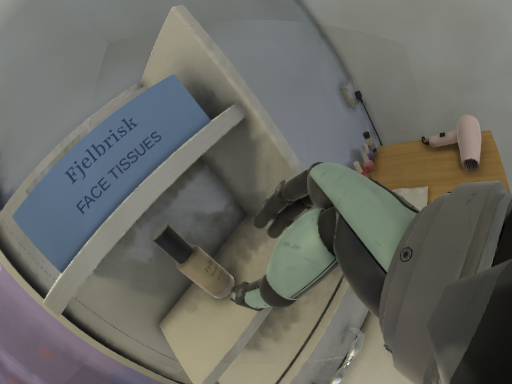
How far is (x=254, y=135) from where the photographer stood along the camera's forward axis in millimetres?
217

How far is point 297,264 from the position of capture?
0.291 feet

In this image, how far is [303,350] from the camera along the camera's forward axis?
23.2 cm

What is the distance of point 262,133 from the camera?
208 mm

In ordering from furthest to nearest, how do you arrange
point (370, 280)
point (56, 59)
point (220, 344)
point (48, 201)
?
point (56, 59) > point (220, 344) > point (48, 201) > point (370, 280)

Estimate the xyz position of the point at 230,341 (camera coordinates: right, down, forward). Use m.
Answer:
(-0.025, 0.149, 0.182)

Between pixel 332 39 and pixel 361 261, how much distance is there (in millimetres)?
941

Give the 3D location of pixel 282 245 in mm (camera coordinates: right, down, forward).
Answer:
(12, 24, 96)

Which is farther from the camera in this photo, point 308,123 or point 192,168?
point 308,123

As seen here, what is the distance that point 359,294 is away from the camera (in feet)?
0.20

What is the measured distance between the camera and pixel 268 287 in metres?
0.10

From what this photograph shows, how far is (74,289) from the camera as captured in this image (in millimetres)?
104

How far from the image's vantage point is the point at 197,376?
0.529 feet

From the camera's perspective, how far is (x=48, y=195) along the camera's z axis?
110 millimetres

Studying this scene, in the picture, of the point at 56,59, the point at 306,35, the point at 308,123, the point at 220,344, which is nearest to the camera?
the point at 220,344

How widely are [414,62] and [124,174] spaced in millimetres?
927

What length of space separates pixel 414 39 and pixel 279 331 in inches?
37.01

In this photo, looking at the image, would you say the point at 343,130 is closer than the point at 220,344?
No

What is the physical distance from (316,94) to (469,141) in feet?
1.55

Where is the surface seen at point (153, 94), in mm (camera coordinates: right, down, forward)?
(-89, -84, 162)

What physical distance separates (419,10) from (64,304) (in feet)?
3.35

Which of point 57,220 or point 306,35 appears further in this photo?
point 306,35

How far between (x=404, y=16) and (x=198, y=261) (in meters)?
0.92
